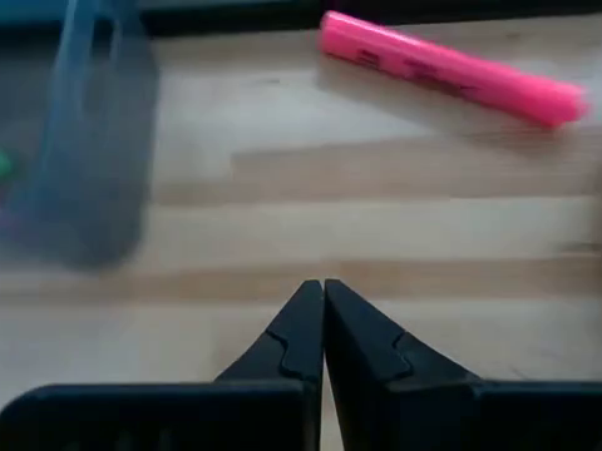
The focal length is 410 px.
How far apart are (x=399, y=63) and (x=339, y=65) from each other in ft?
0.099

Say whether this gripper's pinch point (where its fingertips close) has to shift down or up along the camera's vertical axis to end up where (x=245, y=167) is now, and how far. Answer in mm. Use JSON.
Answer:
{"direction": "up", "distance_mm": 46}

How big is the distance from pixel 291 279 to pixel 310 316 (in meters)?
0.093

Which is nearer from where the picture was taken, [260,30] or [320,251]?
[320,251]

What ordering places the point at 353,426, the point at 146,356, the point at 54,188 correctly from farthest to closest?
the point at 54,188 → the point at 146,356 → the point at 353,426

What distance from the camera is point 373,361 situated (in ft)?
0.209

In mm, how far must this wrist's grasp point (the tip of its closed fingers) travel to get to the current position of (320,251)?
67

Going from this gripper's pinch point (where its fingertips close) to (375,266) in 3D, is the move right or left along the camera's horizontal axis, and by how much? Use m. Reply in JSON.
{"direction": "right", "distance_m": 0.025}

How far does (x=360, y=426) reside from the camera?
0.230 ft

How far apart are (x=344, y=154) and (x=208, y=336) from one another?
10.1cm

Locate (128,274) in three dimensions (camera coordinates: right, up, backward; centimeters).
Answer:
(-7.6, -2.2, -17.6)

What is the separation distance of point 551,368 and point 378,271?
75 mm

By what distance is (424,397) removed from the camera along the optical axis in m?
0.046

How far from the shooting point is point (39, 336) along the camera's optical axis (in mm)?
169

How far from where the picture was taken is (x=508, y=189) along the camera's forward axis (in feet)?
0.597

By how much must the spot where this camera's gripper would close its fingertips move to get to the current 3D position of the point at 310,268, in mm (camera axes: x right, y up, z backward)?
(-3, 0, -65)

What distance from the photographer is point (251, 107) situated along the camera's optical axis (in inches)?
7.88

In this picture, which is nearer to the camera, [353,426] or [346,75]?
[353,426]

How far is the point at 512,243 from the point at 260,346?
0.144 m

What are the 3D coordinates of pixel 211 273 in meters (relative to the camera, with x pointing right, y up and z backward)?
(-0.039, -0.021, -0.175)

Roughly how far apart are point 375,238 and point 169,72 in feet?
0.445

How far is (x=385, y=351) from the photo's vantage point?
0.219ft

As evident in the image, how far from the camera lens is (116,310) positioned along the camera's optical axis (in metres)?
0.171

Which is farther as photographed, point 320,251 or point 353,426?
point 320,251

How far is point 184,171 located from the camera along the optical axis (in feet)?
0.626

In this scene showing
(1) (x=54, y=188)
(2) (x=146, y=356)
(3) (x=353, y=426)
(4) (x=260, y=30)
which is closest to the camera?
(3) (x=353, y=426)

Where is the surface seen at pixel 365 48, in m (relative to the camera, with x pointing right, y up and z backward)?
(0.031, 0.084, -0.194)
